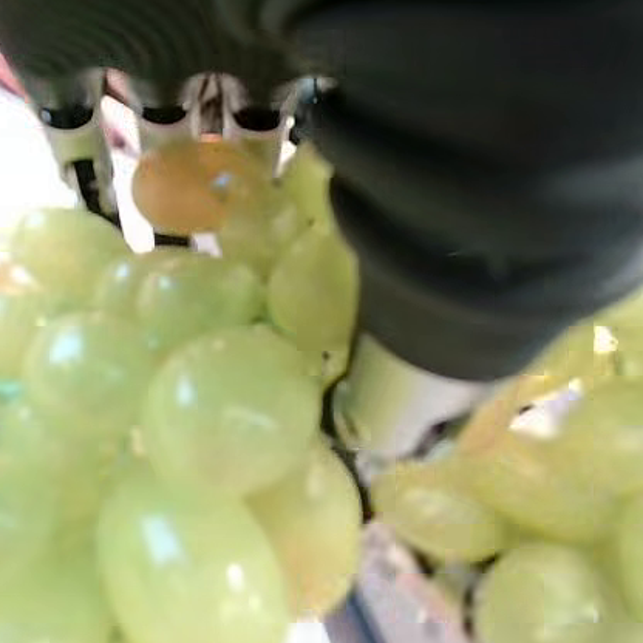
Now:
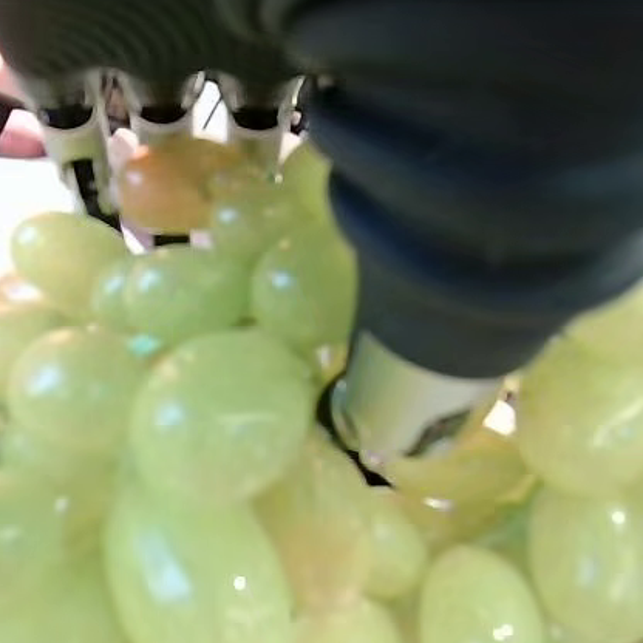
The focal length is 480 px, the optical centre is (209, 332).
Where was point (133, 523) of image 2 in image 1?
moved
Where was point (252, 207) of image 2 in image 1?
moved
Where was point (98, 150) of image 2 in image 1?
on the gripper
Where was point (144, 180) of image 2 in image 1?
moved
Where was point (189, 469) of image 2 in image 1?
moved
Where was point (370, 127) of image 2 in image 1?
on the gripper
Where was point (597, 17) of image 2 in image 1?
on the gripper
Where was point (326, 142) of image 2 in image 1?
on the gripper
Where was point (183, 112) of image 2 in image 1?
on the gripper
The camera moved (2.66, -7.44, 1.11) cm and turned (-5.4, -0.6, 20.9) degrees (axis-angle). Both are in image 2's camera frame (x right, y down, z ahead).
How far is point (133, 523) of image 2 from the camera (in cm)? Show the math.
In image 1: it moved, so can't triangulate
Depth by eye ≈ 7.9 cm
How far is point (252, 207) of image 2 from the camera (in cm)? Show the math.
In image 1: it moved, so can't triangulate
Depth by eye ≈ 10.9 cm
